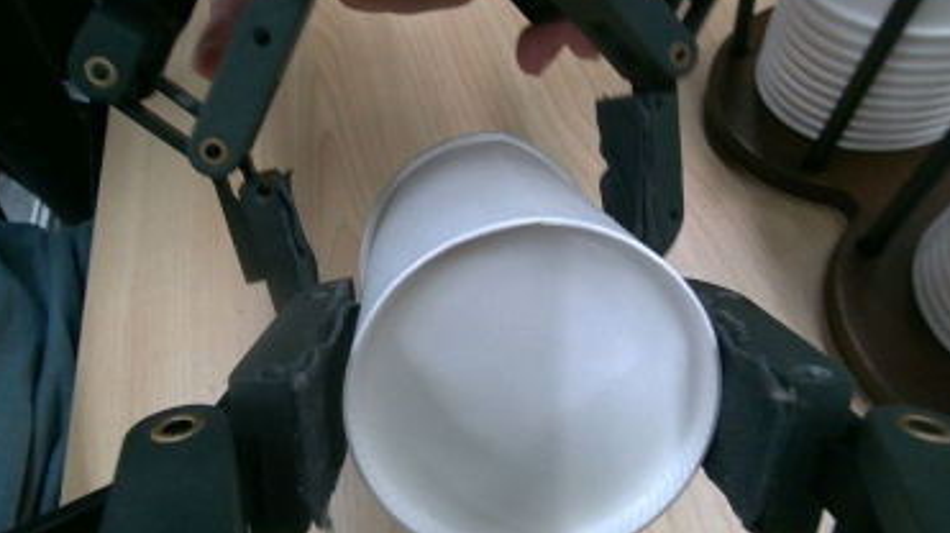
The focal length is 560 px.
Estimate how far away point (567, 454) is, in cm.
7.8
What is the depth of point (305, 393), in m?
0.068
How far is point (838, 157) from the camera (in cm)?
20.2
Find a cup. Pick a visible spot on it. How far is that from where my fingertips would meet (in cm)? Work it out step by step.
Where the fingertips would meet: pixel (511, 321), depth: about 11.2 cm
Cup: pixel (533, 375), depth: about 7.6 cm
Forward = object depth - fingertip depth = 7.6 - 11.2 = -3.6 cm
Right of the fingertips: about 0.0 cm
Down from the fingertips: about 0.5 cm
Straight-line distance = sqrt(forward^2 + right^2 + down^2) = sqrt((-3.6)^2 + 0.0^2 + 0.5^2) = 3.6 cm
